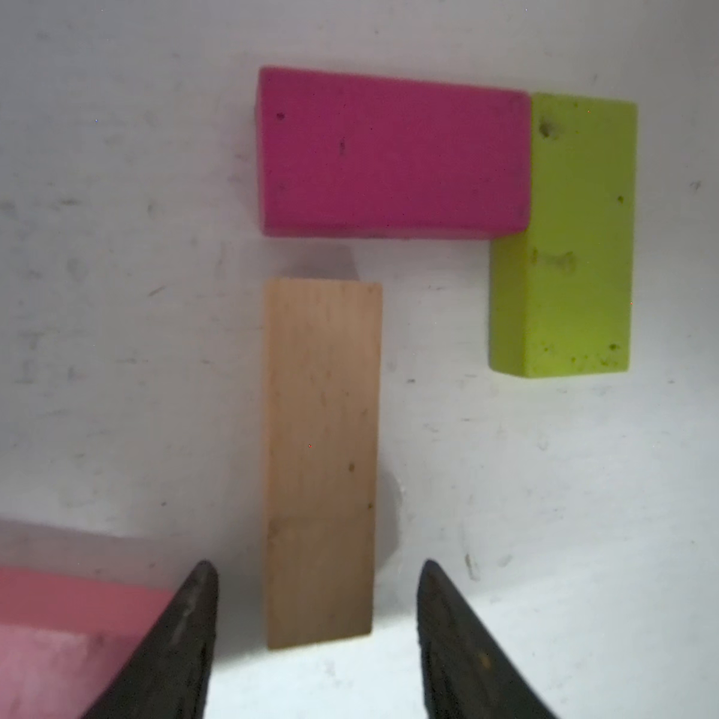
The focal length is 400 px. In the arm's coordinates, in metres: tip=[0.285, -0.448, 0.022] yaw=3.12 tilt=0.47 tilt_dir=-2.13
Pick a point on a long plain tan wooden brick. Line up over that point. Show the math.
Long plain tan wooden brick: pixel (319, 435)
Where the gripper would land: (314, 580)
Offset right in the image ≈ -0.001 m
Offset up in the image ≈ 0.034 m
Image right, in the arm's axes = (cos(yaw), sin(yaw)) = (cos(3.12), sin(3.12)) = (-1.000, 0.022)
Image up, in the arm's axes = (-sin(yaw), cos(yaw)) = (-0.022, -1.000)
Move = offset right · image right + offset up · image up = -0.001 · (-1.000, 0.022) + 0.034 · (-0.022, -1.000) = (0.000, -0.034) m
Goal = tip + move = (0.285, -0.448) + (0.000, -0.034) = (0.285, -0.482) m
Length of the move = √(0.000² + (-0.034)²) = 0.034 m
Lined up to begin with (within 0.02 m)? 0.034 ≥ 0.02, so no
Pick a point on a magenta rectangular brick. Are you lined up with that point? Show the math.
Magenta rectangular brick: pixel (392, 151)
Where the gripper would land: (314, 580)
Offset right in the image ≈ 0.015 m
Offset up in the image ≈ 0.089 m
Image right, in the arm's axes = (cos(yaw), sin(yaw)) = (cos(3.12), sin(3.12)) = (-1.000, 0.022)
Image up, in the arm's axes = (-sin(yaw), cos(yaw)) = (-0.022, -1.000)
Move = offset right · image right + offset up · image up = 0.015 · (-1.000, 0.022) + 0.089 · (-0.022, -1.000) = (-0.017, -0.089) m
Goal = tip + move = (0.285, -0.448) + (-0.017, -0.089) = (0.268, -0.537) m
Length of the move = √((-0.017)² + (-0.089)²) = 0.091 m
Lined up (within 0.02 m)? 0.091 ≥ 0.02, so no
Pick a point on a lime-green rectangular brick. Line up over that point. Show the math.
Lime-green rectangular brick: pixel (564, 249)
Where the gripper would land: (314, 580)
Offset right in the image ≈ 0.057 m
Offset up in the image ≈ 0.071 m
Image right, in the arm's axes = (cos(yaw), sin(yaw)) = (cos(3.12), sin(3.12)) = (-1.000, 0.022)
Image up, in the arm's axes = (-sin(yaw), cos(yaw)) = (-0.022, -1.000)
Move = offset right · image right + offset up · image up = 0.057 · (-1.000, 0.022) + 0.071 · (-0.022, -1.000) = (-0.059, -0.070) m
Goal = tip + move = (0.285, -0.448) + (-0.059, -0.070) = (0.226, -0.518) m
Length of the move = √((-0.059)² + (-0.070)²) = 0.092 m
Lined up to begin with (within 0.02 m)? 0.092 ≥ 0.02, so no
